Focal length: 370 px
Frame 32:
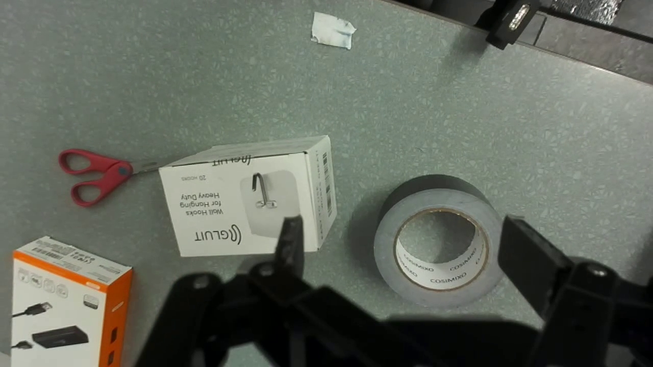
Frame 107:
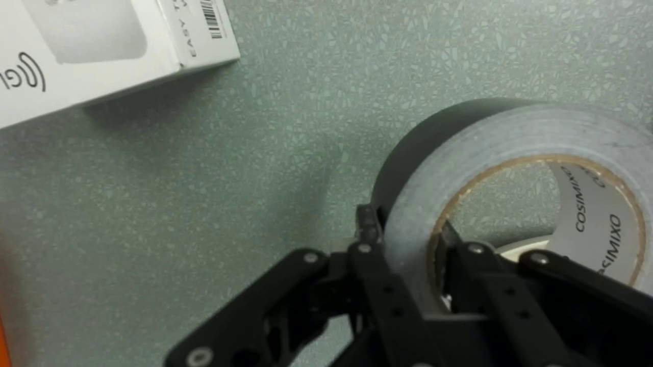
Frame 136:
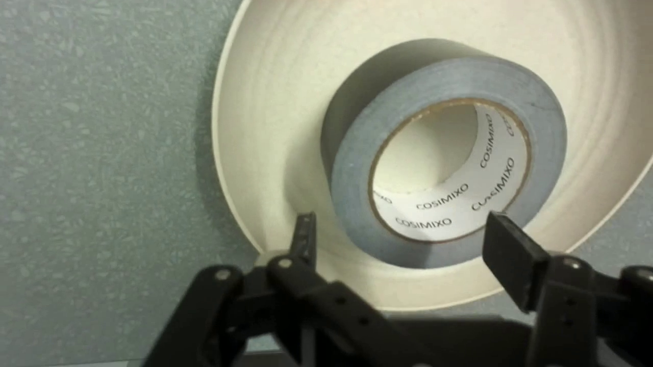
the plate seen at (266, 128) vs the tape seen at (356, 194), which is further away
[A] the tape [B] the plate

B

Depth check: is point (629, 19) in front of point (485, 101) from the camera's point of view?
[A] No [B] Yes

A

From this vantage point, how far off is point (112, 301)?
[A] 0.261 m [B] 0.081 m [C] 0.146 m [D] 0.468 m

A

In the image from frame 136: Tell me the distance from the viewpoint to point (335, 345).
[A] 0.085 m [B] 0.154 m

A

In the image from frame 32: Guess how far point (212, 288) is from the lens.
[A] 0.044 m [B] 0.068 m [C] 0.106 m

C

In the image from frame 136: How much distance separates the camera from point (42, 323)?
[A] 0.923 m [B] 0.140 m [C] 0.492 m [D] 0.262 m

D

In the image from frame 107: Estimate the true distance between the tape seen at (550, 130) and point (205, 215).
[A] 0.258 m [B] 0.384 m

A

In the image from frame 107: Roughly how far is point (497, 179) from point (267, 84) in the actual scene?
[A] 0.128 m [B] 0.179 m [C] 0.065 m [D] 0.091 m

B

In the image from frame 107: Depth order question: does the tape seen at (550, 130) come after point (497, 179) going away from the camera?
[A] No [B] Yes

A

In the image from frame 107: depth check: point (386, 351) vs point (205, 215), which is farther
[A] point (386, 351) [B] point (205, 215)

B

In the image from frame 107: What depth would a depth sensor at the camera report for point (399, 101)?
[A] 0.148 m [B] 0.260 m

B

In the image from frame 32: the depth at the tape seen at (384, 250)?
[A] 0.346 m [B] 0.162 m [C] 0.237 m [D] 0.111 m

A

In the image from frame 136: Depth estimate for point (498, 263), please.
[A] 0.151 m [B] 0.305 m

A

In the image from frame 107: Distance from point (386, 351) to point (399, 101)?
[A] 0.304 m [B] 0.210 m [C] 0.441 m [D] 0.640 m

B

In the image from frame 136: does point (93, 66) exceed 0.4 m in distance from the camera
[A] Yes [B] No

B

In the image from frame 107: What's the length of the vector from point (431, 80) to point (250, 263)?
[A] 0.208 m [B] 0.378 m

A

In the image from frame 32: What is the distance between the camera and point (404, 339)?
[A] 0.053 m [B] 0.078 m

B

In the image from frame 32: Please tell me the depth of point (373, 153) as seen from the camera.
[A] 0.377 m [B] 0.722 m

A

